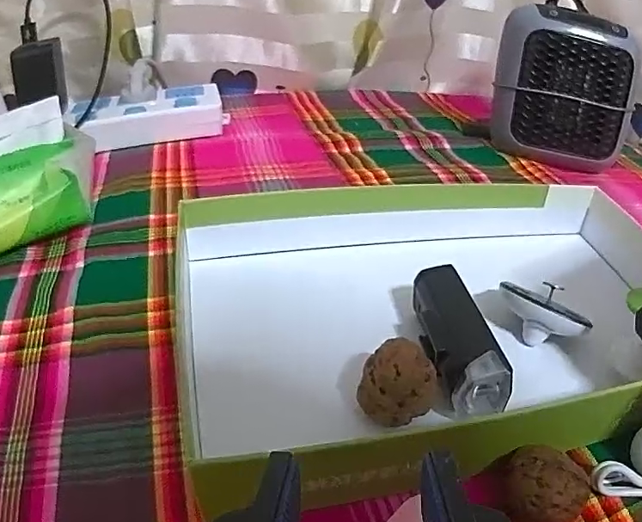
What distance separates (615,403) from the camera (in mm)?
160

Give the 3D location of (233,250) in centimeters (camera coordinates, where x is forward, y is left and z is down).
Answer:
(26.5, 4.4, -0.6)

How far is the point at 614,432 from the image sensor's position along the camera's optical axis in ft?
0.579

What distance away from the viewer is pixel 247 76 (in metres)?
0.510

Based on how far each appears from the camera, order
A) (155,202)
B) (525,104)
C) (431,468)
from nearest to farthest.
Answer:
(431,468)
(155,202)
(525,104)

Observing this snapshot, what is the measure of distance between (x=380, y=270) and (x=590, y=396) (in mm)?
131

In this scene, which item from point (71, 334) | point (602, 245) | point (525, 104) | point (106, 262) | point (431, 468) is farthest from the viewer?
point (525, 104)

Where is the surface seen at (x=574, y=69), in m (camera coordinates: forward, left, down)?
(0.363, -0.194, -0.157)

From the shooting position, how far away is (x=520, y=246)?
0.291 metres

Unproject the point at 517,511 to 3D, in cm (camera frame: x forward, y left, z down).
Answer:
(14.4, -6.1, 7.7)

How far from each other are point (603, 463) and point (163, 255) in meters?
0.228

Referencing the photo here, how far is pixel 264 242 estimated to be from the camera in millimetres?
266

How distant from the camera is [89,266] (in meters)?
0.262

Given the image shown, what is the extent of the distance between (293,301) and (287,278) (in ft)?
0.059

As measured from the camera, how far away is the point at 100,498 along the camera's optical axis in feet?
0.505

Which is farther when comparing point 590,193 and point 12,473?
point 590,193

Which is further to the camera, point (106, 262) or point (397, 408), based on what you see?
point (106, 262)

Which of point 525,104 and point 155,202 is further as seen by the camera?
point 525,104

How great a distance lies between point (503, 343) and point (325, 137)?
25.1 centimetres

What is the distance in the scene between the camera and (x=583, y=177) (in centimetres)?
40.2

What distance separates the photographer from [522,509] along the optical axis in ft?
0.465

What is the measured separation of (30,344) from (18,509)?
3.38 inches
